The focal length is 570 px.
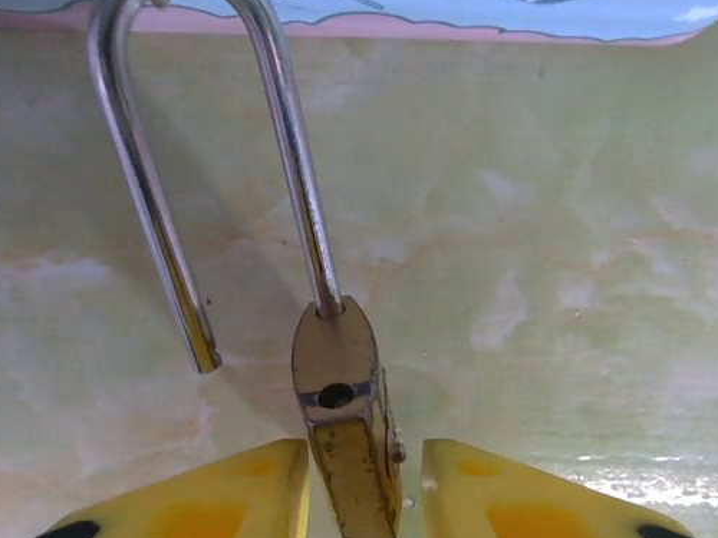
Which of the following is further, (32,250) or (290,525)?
(32,250)

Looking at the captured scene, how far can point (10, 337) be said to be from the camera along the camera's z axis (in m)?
0.111

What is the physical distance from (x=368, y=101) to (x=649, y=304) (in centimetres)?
6.4

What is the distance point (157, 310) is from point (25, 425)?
36mm

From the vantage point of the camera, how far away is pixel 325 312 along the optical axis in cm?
9.3

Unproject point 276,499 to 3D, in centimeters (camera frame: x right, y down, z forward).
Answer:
(-1.0, 2.9, 7.1)

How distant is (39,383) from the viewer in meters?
0.111

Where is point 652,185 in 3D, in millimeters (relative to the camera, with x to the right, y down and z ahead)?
(53, -15, 102)

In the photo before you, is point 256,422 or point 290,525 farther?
point 256,422

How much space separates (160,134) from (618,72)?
0.085 m

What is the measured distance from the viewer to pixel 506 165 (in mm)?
103

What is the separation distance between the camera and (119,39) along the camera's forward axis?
6.3 centimetres

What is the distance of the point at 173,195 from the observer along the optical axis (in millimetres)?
107

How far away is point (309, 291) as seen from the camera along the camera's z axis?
107 millimetres

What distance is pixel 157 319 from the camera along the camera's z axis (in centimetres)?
10.9

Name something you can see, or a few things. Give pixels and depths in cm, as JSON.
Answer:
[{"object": "padlock", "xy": [355, 451], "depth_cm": 8.1}, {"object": "shackle", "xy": [171, 142], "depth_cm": 10.6}]

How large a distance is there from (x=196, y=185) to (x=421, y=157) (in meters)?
0.043
